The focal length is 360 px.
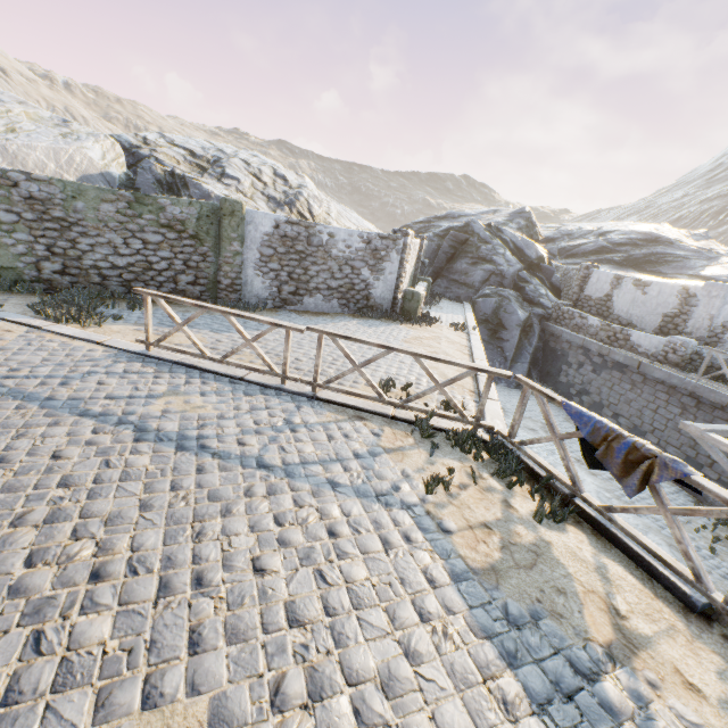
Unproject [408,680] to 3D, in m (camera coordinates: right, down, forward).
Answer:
(0.32, 2.26, 2.60)

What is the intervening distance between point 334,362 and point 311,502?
463cm

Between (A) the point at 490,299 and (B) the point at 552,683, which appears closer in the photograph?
(B) the point at 552,683

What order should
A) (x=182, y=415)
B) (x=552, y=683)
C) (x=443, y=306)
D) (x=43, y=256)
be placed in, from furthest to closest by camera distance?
(x=443, y=306) → (x=43, y=256) → (x=182, y=415) → (x=552, y=683)

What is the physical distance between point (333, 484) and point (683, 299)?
1630cm

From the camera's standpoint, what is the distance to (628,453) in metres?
4.16

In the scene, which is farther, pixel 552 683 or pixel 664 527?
pixel 664 527

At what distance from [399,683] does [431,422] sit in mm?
4008

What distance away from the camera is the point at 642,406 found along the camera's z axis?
45.5ft

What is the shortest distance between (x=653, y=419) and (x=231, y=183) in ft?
65.8

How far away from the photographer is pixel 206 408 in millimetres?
5629

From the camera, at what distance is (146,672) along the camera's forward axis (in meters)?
2.40

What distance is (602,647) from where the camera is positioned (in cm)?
305

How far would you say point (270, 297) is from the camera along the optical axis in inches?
484

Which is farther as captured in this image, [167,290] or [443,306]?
[443,306]

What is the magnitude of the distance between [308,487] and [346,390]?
2388 millimetres

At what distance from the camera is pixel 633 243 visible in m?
26.3

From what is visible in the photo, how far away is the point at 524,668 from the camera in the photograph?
2.80m

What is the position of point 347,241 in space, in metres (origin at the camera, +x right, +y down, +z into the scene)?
(-0.57, -4.22, 12.56)

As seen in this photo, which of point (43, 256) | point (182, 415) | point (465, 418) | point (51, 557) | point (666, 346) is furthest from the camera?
point (666, 346)

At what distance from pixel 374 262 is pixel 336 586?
37.7ft

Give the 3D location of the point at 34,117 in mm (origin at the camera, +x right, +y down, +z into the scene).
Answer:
(-11351, -8489, 12547)

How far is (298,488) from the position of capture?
4281mm
